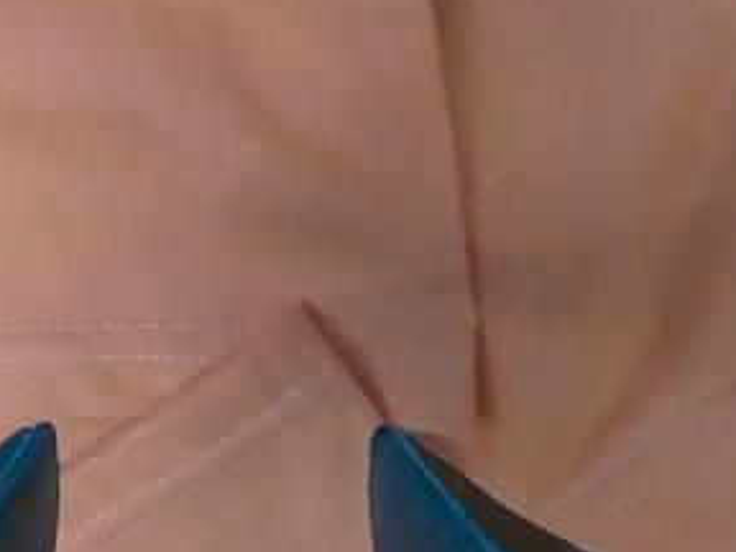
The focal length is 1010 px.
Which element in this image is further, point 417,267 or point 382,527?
point 417,267

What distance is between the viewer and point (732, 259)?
0.558ft

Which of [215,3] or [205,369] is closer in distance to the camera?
[215,3]

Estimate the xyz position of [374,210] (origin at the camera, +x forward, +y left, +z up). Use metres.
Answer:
(0.180, -0.001, 0.011)

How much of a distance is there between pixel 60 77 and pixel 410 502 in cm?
10.8

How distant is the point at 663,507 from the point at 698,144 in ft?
0.216

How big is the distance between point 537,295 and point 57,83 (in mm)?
95

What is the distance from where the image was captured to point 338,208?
181 mm

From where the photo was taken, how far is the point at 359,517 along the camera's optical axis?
0.202m

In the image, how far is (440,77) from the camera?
0.167m

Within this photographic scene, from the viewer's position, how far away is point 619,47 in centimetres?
16.9

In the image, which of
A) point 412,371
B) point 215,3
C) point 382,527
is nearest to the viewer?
point 382,527

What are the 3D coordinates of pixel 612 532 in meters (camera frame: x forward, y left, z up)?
(0.192, -0.045, -0.048)

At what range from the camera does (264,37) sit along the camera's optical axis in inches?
6.67

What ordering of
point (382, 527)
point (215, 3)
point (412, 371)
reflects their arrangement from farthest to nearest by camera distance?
point (412, 371)
point (215, 3)
point (382, 527)

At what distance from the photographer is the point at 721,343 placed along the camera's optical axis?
17.8 cm

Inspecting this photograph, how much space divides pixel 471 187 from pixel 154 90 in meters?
0.058

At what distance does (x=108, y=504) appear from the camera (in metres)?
0.213

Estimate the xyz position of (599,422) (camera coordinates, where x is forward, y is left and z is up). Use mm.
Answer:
(187, -41, -27)

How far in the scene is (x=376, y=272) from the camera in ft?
0.609

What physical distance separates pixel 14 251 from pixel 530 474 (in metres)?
0.110

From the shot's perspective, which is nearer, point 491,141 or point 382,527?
point 382,527

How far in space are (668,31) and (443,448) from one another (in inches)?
3.21
